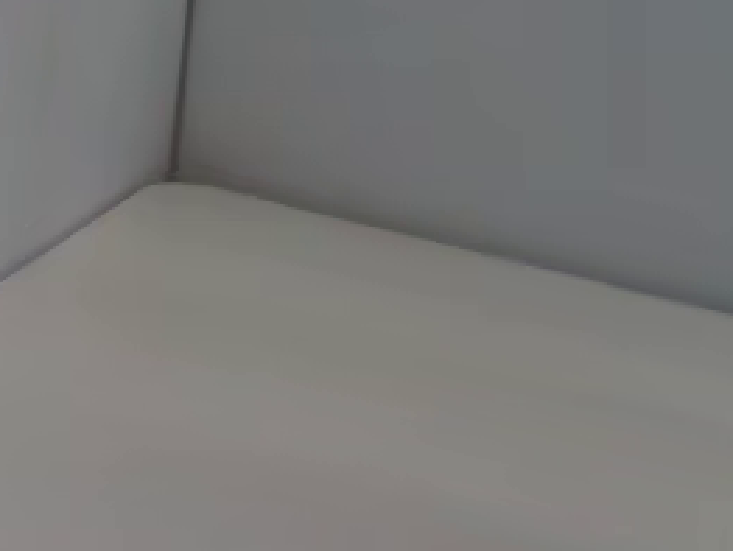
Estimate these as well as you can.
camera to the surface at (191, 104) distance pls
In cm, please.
79.3
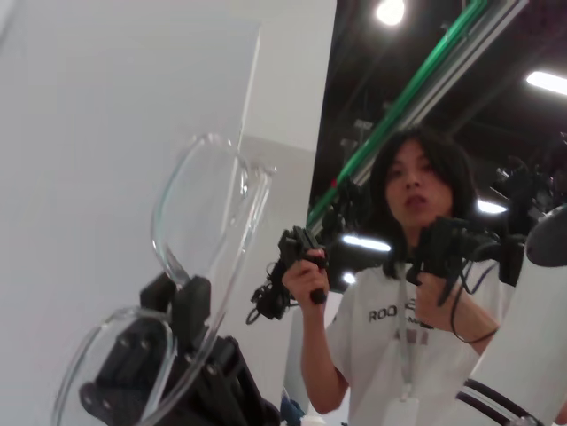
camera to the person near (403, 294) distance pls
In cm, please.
100.8
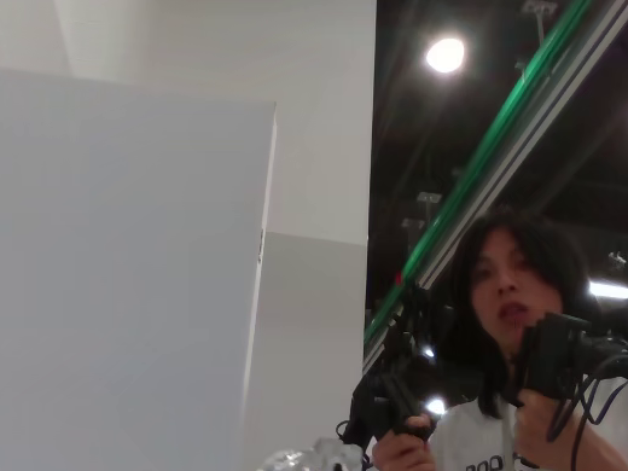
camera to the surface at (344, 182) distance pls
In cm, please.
220.6
